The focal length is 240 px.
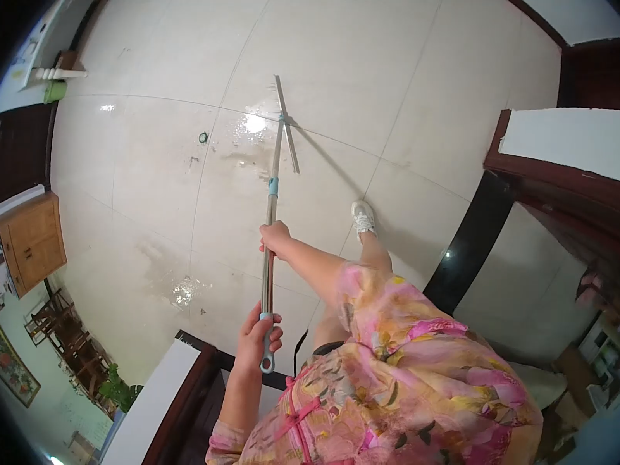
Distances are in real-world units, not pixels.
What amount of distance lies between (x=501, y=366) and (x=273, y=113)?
1108 millimetres

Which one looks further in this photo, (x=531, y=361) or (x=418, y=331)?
(x=531, y=361)

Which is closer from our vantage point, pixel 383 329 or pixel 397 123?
pixel 383 329

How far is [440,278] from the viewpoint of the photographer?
1.119 m

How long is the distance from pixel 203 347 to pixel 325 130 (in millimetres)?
1655

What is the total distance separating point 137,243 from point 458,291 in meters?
2.048

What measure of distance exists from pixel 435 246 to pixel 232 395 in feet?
3.548

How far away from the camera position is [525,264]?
1.011 m

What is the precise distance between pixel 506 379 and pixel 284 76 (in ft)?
3.812

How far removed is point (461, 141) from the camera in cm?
86.4

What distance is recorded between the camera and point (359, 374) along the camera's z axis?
0.661 feet

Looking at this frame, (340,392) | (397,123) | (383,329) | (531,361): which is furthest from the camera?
(531,361)

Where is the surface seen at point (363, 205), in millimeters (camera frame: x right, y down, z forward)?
(235, -121, 1024)

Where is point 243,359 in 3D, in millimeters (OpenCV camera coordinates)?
(-109, 199, 327)

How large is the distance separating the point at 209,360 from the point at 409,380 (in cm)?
167.6

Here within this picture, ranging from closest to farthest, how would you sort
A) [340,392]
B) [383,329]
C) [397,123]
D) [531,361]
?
1. [340,392]
2. [383,329]
3. [397,123]
4. [531,361]

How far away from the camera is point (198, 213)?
118.9 cm

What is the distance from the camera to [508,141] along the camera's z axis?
0.715 m

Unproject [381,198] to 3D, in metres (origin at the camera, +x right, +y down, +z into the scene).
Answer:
(0.318, -0.154, 1.029)

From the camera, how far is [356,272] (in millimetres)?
310

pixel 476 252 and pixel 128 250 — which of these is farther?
pixel 128 250

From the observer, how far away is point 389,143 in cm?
94.4

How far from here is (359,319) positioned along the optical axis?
253 millimetres
